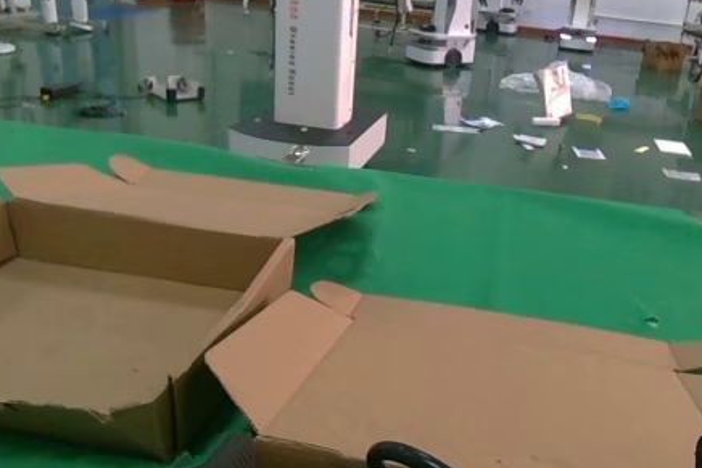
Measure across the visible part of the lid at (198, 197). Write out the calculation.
True size ≈ 30.1 cm
Opposite edges: (1, 168), (337, 218)
Size in pixels = √((337 - 1)² + (218 - 168)²) = 340 px
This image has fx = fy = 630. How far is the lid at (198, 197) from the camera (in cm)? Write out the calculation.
Depth = focal length · true size / size in pixels = 630 · 30.1 / 340 = 55.8 cm
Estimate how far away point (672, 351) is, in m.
0.473
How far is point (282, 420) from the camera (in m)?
0.312
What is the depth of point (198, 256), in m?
0.500
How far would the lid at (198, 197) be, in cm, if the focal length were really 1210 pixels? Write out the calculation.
Depth = focal length · true size / size in pixels = 1210 · 30.1 / 340 = 107.1 cm
